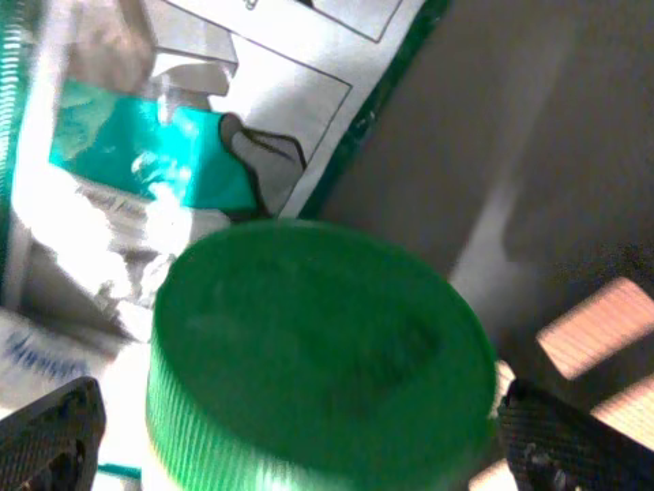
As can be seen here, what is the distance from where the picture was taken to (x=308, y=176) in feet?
0.31

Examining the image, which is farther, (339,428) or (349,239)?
(349,239)

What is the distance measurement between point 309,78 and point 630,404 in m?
0.10

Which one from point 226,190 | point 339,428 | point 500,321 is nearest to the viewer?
point 339,428

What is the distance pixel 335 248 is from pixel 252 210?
0.066ft

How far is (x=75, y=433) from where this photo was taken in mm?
83

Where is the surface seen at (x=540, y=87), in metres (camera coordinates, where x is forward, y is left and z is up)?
(0.090, -0.042, 0.031)

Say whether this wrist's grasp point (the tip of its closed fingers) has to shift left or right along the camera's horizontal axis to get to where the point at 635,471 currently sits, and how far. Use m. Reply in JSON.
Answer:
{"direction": "right", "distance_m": 0.048}

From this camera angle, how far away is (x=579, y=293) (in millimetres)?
117

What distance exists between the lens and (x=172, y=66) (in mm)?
74

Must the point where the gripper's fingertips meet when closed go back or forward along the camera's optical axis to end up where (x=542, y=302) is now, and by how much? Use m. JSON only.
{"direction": "forward", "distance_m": 0.026}

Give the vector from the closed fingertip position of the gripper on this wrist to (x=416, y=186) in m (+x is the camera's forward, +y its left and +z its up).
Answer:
(0.006, -0.027, 0.047)

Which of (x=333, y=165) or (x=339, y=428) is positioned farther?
(x=333, y=165)

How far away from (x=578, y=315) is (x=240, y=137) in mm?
94

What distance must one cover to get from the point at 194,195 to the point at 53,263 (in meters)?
0.04

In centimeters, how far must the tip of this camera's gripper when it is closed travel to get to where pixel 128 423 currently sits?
7.3

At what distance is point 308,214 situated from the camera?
10.2 centimetres

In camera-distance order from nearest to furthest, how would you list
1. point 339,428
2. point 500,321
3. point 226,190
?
point 339,428
point 226,190
point 500,321

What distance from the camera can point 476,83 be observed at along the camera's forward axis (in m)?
0.09

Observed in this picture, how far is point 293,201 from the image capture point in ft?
0.32

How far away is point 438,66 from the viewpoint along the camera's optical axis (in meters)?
0.09

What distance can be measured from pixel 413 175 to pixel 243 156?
0.04 metres

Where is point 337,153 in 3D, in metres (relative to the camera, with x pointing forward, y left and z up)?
(0.093, -0.002, 0.019)

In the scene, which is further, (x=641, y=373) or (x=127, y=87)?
(x=641, y=373)

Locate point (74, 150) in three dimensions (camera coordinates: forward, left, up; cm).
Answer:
(8.3, 5.0, 1.9)

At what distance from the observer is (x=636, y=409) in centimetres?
9.8

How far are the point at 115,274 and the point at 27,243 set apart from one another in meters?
0.02
